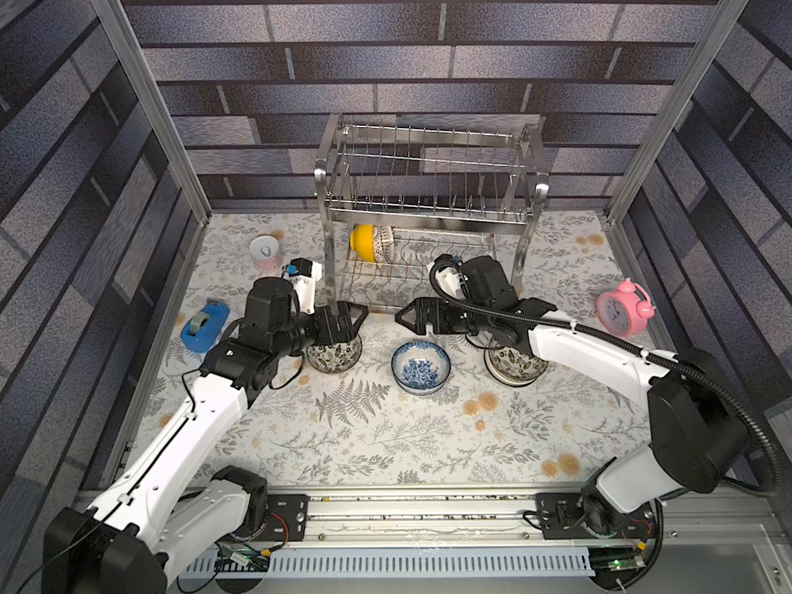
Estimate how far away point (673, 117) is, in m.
1.006
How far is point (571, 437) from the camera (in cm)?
84.6
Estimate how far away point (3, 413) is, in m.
0.620
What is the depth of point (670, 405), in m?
0.437
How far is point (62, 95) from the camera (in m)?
0.730
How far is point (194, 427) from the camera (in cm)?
48.3
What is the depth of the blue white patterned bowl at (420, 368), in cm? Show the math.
Physical size: about 12.0 cm
Edges: (391, 368), (450, 368)
Size in pixels = 450 - 391 = 59 px
Focal length: about 430 px
Distance from the camera = focal length * physical size / size in pixels = 430 * 12.0 / 59 = 87.5 cm
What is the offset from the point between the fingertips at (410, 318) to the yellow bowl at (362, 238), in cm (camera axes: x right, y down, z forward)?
-10.6, -16.4, 17.7
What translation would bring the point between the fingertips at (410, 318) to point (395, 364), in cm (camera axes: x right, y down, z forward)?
-2.9, 9.9, 3.3
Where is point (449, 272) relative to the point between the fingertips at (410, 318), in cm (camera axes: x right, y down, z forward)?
6.9, -9.3, -5.6
